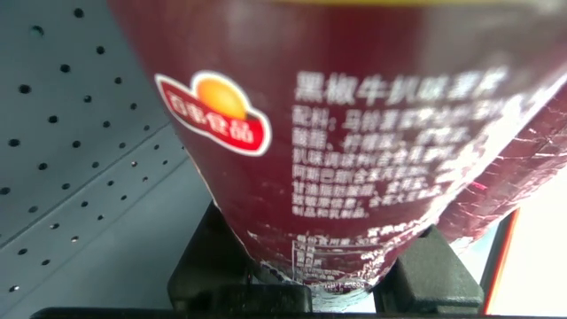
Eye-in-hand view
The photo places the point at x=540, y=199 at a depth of 25.9 cm.
